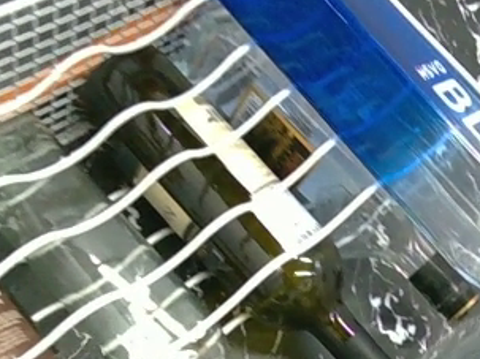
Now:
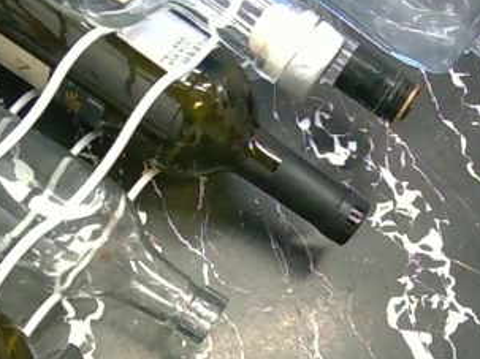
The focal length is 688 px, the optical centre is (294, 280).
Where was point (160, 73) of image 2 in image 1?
[274, 244]
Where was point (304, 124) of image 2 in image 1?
[376, 302]
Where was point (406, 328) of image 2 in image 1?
out of view
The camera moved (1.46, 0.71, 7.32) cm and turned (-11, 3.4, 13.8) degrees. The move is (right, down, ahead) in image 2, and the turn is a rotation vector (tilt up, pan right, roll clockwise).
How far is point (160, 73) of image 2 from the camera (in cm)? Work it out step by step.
Same point in image 1: (274, 244)
Lens distortion: small
Corrected for the turn = (274, 244) rotated by (11, -3.4, -13.8) degrees = (208, 120)
Shift in x = 208 − 160 = 48 px
Pixels from centre = 208 − 294 = -86 px
Depth = (focal length × move right − pixels from centre × move ahead) / shift = (688 × 1.46 − (-86) × 7.32) / 48 = (1004.48 − (-629.52)) / 48 = 1634 / 48 = 34.0 cm
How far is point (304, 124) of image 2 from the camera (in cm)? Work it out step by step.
Same point in image 1: (376, 302)
Lens distortion: small
Corrected for the turn = (376, 302) rotated by (11, -3.4, -13.8) degrees = (323, 155)
Shift in y = 155 − 124 = 31 px
Pixels from centre = 155 − 280 = -125 px
Depth = (focal length × move down − pixels from centre × move ahead) / shift = (688 × 0.71 − (-125) × 7.32) / 31 = (488.48 − (-915)) / 31 = 1403.48 / 31 = 45.3 cm
